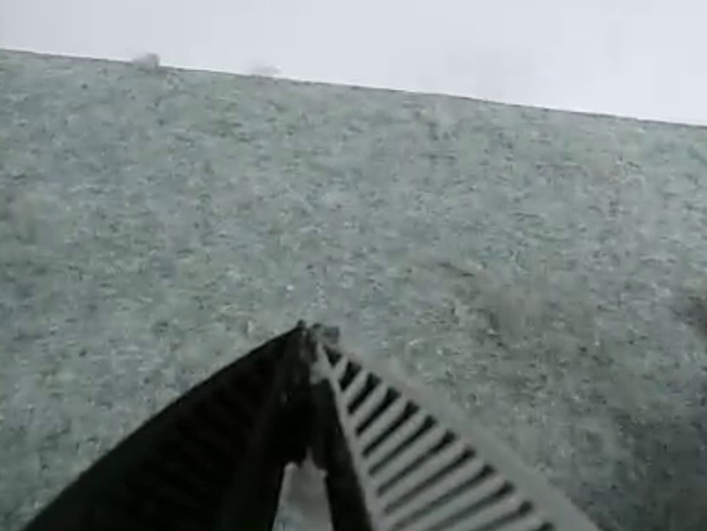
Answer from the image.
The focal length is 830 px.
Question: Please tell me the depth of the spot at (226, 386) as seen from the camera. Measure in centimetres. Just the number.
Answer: 11.4

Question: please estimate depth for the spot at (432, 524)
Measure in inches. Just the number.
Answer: 3.5

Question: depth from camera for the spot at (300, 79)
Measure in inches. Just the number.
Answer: 18.3

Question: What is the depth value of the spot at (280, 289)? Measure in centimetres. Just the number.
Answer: 32.0

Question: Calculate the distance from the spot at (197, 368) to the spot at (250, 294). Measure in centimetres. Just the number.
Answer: 4.3

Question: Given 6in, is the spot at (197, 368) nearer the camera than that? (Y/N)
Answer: N

